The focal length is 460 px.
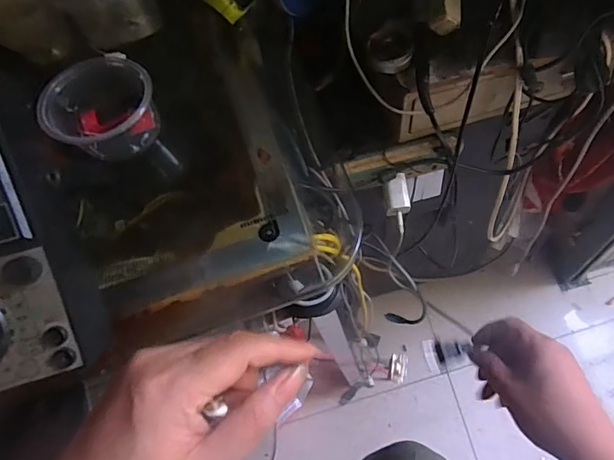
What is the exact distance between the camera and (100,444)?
24.4cm

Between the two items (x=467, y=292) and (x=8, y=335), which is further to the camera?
(x=467, y=292)

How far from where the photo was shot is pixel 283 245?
34.3cm

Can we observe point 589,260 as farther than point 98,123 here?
Yes

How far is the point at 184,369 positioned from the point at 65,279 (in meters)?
0.096

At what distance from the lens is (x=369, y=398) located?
3.353 feet

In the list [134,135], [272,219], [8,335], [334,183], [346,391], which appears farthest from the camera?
[346,391]

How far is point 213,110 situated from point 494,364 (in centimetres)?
35.5

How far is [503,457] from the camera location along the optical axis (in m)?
0.966

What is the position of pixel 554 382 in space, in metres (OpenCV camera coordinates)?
(0.209, 0.129, 0.362)

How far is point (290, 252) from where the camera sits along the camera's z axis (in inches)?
13.38

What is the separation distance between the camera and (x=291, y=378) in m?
0.268

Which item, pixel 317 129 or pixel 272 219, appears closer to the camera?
pixel 272 219

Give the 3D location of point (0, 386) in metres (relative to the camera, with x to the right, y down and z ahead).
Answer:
(-0.162, 0.085, 0.290)

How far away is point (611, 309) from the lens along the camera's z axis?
106.2cm

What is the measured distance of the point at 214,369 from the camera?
0.815ft

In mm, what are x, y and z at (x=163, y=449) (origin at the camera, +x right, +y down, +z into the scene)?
(-66, 107, 244)

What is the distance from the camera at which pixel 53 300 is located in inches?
11.17

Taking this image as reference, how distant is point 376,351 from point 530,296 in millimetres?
438

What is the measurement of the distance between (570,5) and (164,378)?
1.458 ft

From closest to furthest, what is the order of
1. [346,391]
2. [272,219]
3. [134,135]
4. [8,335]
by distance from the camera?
[8,335]
[272,219]
[134,135]
[346,391]

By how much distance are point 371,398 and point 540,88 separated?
2.505 feet

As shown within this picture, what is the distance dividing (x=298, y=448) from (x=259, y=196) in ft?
2.715
